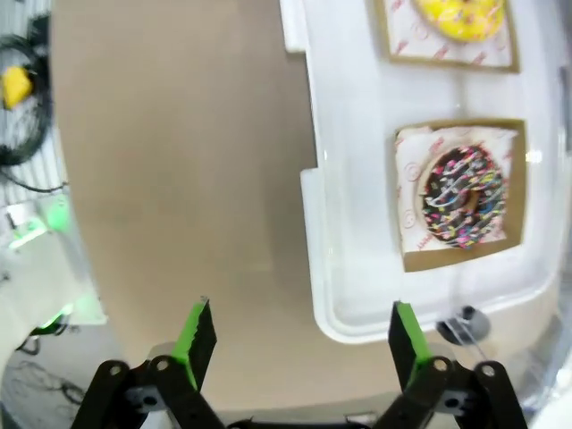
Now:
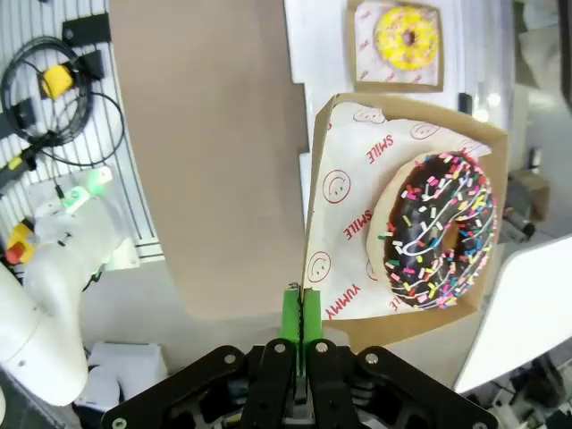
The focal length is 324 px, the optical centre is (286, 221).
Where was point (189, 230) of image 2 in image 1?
[140, 286]
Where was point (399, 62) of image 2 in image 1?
[454, 22]
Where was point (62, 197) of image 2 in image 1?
[13, 229]
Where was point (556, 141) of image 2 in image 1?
out of view
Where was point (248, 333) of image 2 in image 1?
hidden
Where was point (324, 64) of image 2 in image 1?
[338, 29]
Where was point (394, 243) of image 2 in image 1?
moved
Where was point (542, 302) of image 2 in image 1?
out of view
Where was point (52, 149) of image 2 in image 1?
[9, 169]
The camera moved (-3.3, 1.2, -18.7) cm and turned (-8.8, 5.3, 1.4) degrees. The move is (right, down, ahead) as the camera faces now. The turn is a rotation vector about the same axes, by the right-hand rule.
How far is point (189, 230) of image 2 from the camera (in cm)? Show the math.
Same point in image 1: (140, 286)
Lens distortion: too large to triangulate
Depth: about 50.5 cm
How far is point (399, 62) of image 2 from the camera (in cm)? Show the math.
Same point in image 1: (454, 22)
Lens distortion: too large to triangulate
Depth: about 38.8 cm
